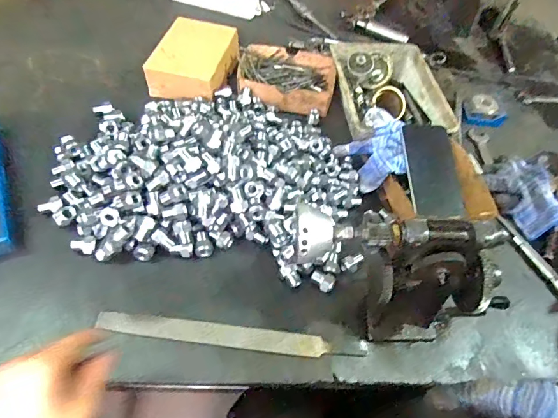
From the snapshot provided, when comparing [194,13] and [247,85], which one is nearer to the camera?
[247,85]

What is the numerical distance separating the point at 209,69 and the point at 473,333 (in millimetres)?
569

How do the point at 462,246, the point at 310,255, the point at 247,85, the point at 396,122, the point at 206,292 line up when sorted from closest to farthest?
1. the point at 310,255
2. the point at 462,246
3. the point at 206,292
4. the point at 396,122
5. the point at 247,85

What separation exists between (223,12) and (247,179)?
585 mm

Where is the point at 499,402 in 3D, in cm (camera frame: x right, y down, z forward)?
(15.6, 13.7, 26.7)

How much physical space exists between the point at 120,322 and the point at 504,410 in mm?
379

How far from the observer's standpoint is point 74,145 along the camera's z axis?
0.573m

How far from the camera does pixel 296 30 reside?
0.903 m

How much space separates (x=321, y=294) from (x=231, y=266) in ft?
0.394

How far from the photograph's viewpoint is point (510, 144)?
74.0 cm

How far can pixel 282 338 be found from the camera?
442 millimetres

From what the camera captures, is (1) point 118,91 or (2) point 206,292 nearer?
(2) point 206,292

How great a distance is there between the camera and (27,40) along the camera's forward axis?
816 mm

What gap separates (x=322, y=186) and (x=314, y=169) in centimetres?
2.9

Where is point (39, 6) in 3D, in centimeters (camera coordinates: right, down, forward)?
(-51.6, -43.8, 86.6)

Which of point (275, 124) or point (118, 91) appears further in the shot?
point (118, 91)

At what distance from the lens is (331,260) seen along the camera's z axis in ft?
1.638

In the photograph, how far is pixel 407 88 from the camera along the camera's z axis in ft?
2.472

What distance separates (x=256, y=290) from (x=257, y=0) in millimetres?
702

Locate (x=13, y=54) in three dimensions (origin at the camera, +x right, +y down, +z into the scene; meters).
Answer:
(-0.522, -0.305, 0.793)

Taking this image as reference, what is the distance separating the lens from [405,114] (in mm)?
661

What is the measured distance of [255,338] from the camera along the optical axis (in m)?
0.442

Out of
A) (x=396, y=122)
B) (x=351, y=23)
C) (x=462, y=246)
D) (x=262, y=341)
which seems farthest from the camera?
(x=351, y=23)
